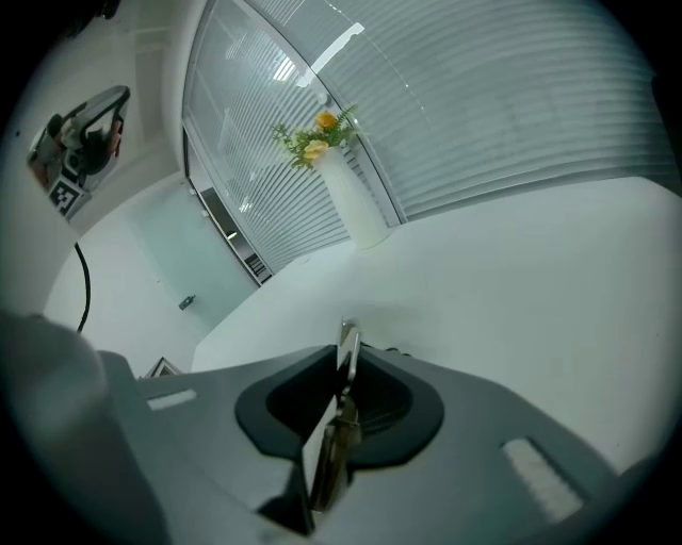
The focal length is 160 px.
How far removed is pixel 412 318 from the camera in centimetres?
16.3

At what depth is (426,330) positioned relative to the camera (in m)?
0.142

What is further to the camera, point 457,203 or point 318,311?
point 457,203

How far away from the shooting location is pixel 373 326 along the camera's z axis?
0.607 ft

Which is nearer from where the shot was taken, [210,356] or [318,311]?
[318,311]

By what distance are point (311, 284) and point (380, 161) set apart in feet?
1.191

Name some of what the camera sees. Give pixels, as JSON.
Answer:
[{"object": "table", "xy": [533, 278]}, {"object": "strip", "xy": [348, 339]}]

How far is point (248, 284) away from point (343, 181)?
201.5 cm

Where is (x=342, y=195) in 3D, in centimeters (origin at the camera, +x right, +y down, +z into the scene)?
(-0.1, -16.7, 34.9)

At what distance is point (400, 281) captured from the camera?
22.8 centimetres

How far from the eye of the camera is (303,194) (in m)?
0.570

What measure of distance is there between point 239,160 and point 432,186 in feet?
2.890

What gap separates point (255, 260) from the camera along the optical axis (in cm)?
237.4

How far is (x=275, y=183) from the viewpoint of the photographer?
2.003ft

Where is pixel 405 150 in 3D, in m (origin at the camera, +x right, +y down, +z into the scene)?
(0.147, -0.278, 0.315)

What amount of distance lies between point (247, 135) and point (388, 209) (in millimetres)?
687

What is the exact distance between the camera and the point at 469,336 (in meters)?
0.111

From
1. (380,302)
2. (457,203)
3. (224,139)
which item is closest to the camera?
(380,302)
